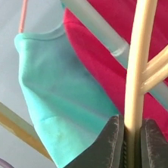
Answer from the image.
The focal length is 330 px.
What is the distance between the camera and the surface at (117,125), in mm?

127 millimeters

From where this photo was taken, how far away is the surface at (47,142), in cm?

33.6 centimeters

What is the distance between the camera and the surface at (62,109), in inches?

14.5 inches

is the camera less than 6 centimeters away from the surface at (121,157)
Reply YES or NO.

NO

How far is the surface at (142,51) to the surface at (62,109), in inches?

10.3 inches

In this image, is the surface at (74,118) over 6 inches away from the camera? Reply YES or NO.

YES

